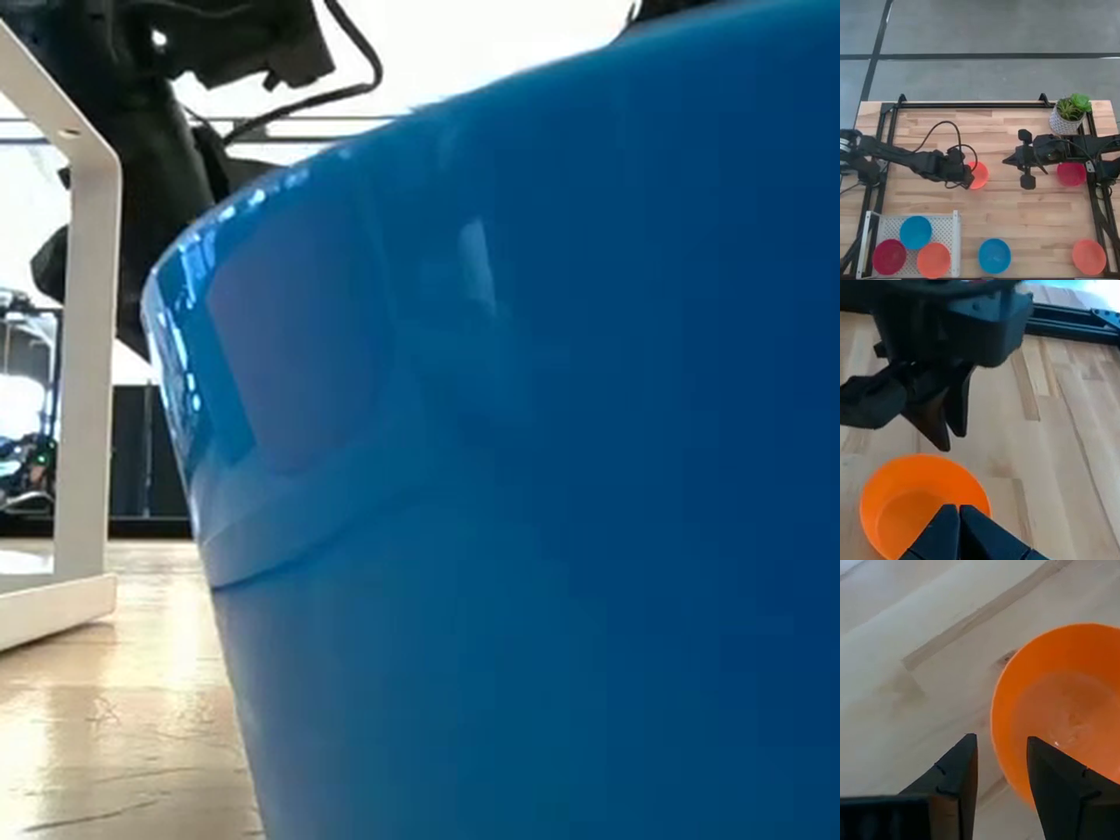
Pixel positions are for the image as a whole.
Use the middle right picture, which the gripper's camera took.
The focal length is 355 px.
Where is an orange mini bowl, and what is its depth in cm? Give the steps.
Position in the image: (920, 503)
Opposite edges: (862, 525), (970, 474)
Span in the image = sqrt((970 - 862)**2 + (525 - 474)**2) = 119 px
Actual span ~ 11.7 cm
Depth = focal length * actual span / span in the image = 355 * 11.7 / 119 = 34.9 cm
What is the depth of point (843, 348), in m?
0.51
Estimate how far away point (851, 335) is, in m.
0.53
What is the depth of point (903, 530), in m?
0.35
